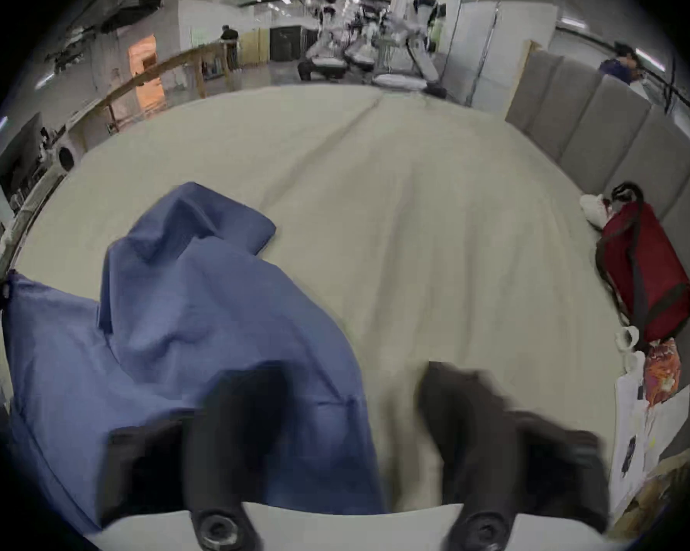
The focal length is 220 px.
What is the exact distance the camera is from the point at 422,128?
30.2 centimetres

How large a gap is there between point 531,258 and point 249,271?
0.23m

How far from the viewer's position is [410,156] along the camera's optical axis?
0.766ft

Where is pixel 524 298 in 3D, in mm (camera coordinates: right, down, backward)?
(144, 19, -136)

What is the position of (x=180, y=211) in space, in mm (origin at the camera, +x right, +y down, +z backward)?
(-105, -40, -109)

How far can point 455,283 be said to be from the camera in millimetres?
140

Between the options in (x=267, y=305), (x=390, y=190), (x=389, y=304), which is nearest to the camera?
(x=267, y=305)

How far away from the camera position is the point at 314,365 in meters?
0.09

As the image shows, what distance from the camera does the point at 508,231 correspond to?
175 millimetres

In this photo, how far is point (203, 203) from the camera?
12.1 cm

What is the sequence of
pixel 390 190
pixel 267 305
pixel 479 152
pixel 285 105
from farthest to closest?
pixel 285 105, pixel 479 152, pixel 390 190, pixel 267 305

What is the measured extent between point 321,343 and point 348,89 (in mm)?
655

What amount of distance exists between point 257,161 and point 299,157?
0.158 feet

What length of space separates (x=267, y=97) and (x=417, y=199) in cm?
49.0

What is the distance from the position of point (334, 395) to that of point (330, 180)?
0.18 m

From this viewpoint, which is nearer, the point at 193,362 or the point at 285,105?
the point at 193,362

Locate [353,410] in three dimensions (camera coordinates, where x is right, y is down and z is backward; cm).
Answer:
(0.3, 5.7, -8.2)

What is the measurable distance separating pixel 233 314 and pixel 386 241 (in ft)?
0.37

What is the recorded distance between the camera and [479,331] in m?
0.12

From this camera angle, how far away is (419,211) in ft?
0.58

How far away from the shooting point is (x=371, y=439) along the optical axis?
78 mm

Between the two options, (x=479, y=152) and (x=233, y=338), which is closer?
(x=233, y=338)

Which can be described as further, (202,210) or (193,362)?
(202,210)
